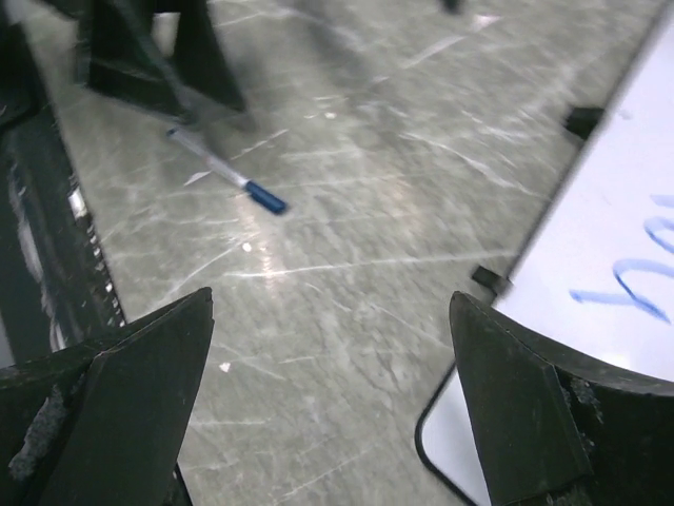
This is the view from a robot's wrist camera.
| depth of the point at (616, 315) | 10 in |
| camera distance the point at (304, 43) minus the point at (459, 314) | 10 in |
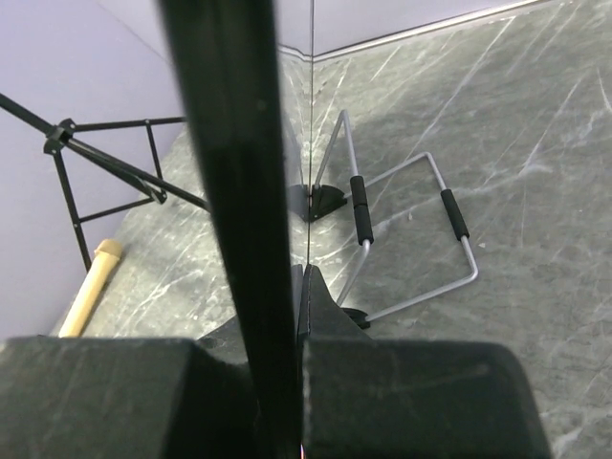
| depth of the point at (593, 406) | 8 in |
| camera distance the point at (32, 258) minus the point at (595, 39) | 19 in |
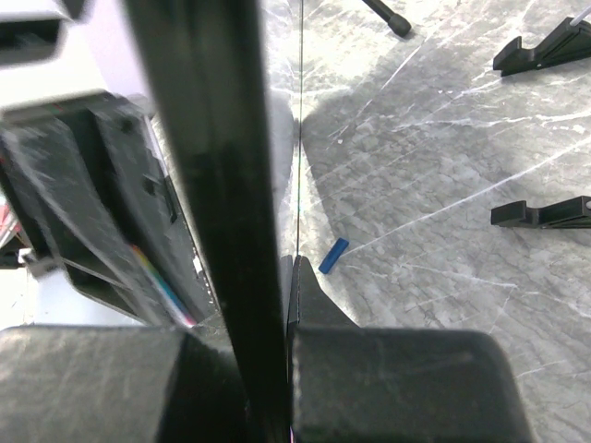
| depth of the point at (128, 142) | 7 in |
| camera distance the point at (480, 233) minus the point at (196, 287) | 4 in |
